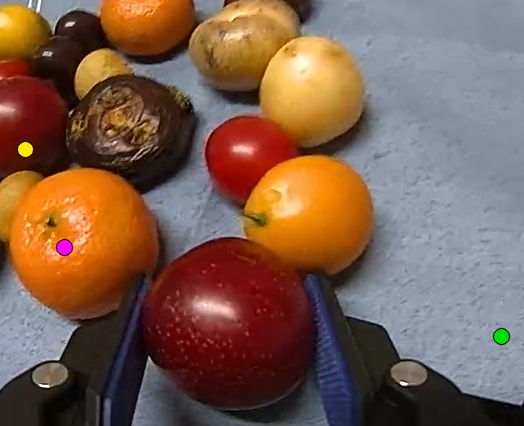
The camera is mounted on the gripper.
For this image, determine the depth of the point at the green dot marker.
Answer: Around 11.9 cm
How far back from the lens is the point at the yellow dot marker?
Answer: Around 16.2 cm
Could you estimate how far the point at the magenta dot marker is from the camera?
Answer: Around 12.0 cm
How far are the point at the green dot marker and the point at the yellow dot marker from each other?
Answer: Around 17.1 cm
